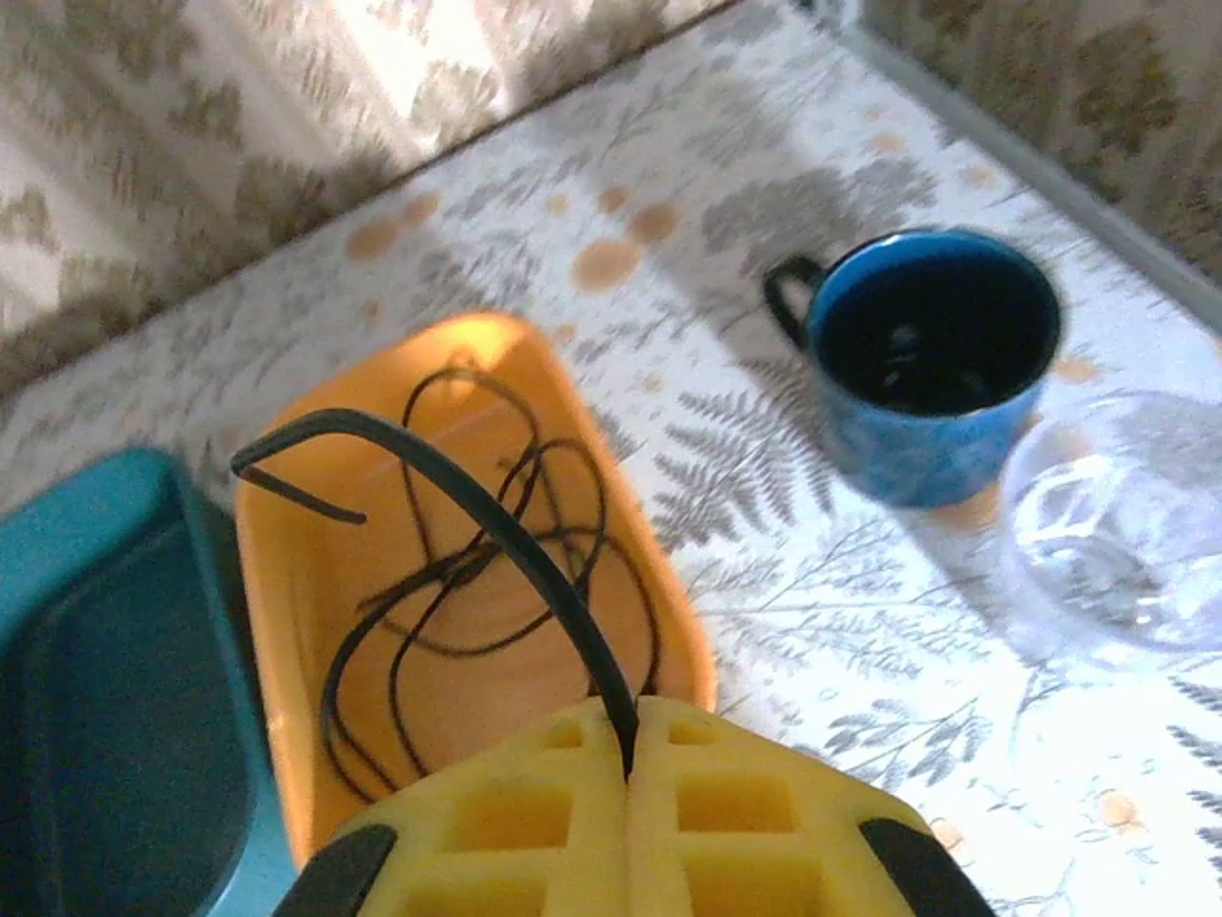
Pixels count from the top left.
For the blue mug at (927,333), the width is 0.088 m.
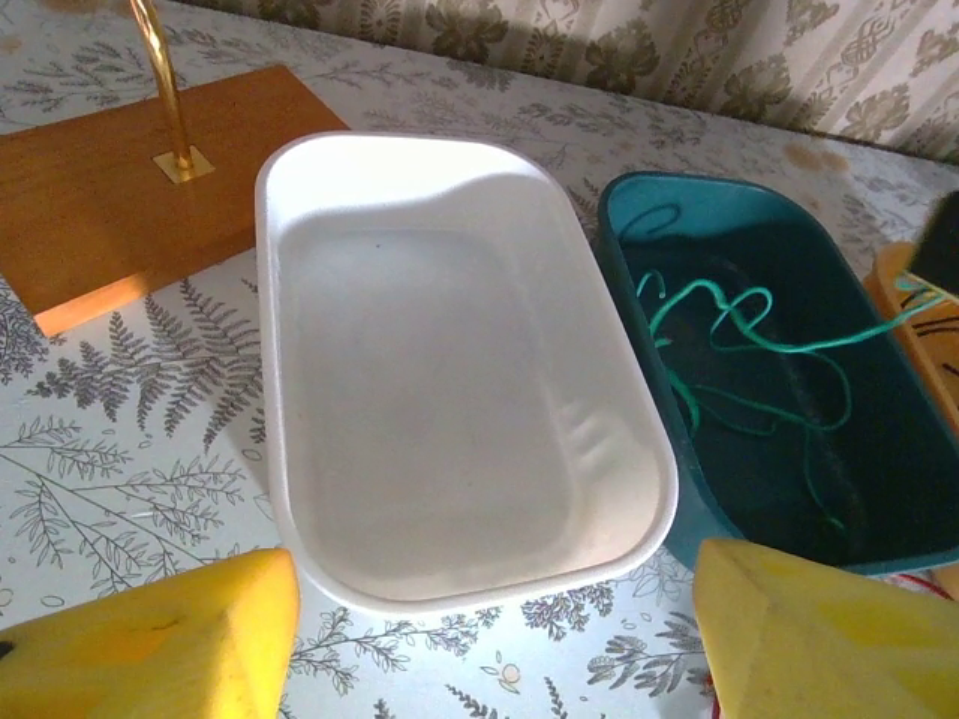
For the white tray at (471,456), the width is 0.162 m.
